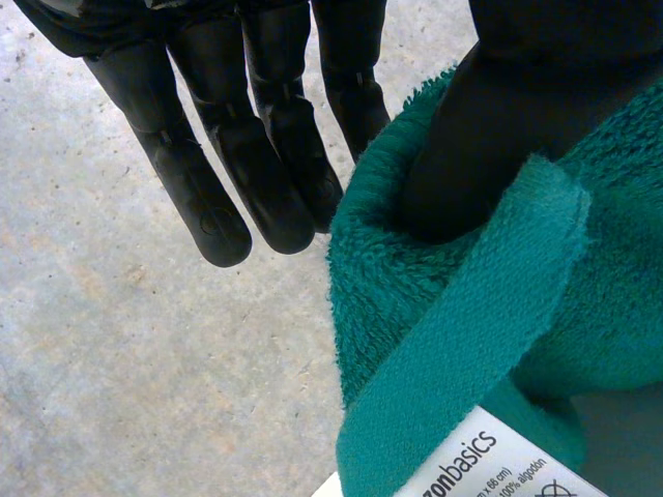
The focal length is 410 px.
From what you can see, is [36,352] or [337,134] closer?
[36,352]

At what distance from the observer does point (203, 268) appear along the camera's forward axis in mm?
609

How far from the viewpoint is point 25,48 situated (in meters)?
0.603

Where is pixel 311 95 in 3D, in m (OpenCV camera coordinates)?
(-0.036, -0.263, 0.682)

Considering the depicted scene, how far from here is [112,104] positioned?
0.618m

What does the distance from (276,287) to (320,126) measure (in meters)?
0.276

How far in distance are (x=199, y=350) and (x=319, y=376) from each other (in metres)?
0.182

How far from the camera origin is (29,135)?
588mm

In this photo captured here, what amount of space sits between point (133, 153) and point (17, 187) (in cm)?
16.3

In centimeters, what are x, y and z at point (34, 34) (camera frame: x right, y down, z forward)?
(-44.9, -32.8, 60.9)

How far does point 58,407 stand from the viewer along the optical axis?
1.795 ft

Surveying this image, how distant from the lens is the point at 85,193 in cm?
59.2

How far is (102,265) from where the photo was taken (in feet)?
1.912

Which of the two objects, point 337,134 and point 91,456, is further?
point 337,134

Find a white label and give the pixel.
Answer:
[486,461]

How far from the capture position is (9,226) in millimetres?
567

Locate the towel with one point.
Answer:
[436,312]

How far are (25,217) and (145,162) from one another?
0.181 m
